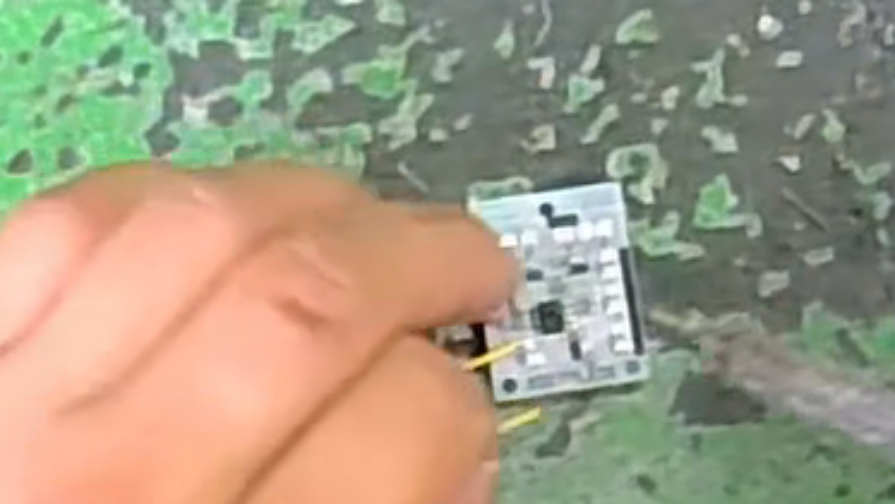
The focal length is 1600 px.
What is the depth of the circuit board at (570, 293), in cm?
25.8
